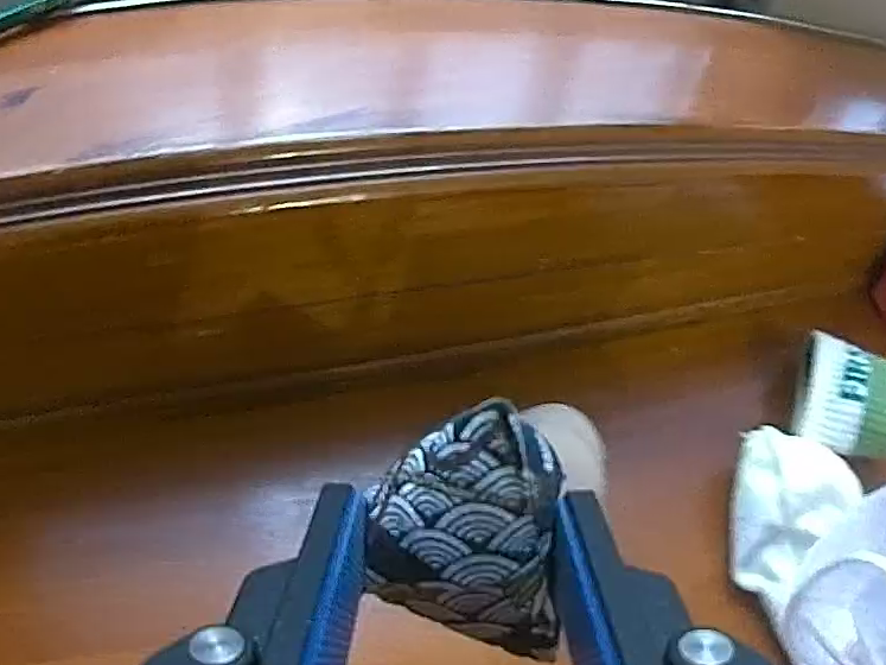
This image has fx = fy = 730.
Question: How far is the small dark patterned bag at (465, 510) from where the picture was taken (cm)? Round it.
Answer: 11 cm

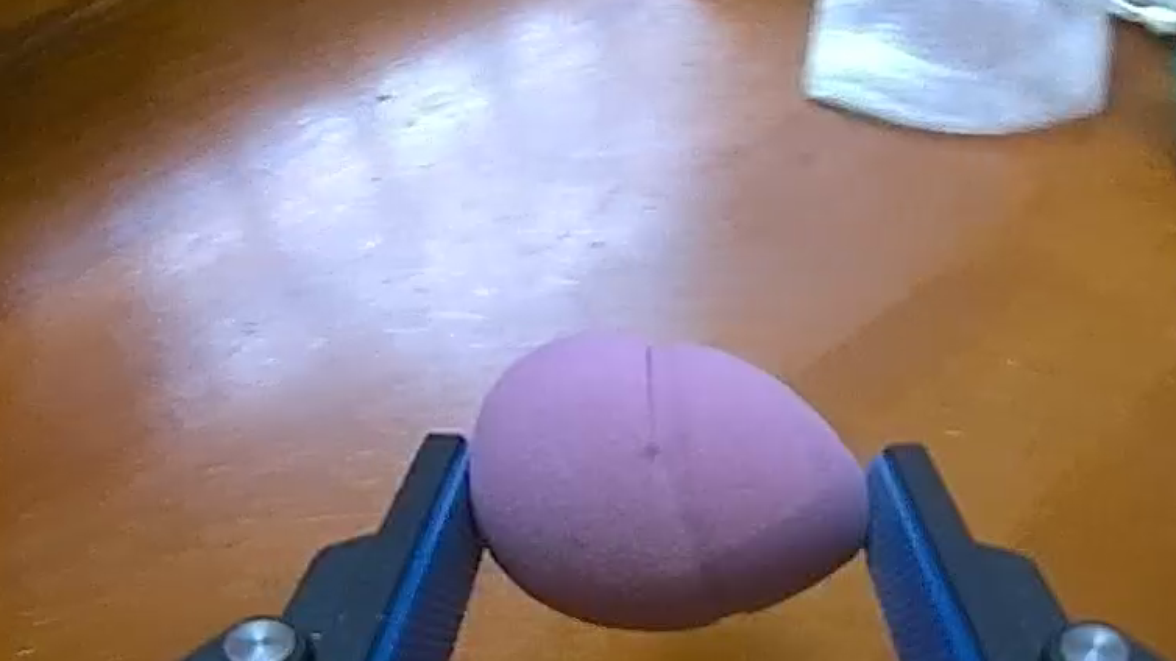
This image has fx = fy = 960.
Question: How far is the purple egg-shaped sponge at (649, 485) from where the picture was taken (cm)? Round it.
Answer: 10 cm

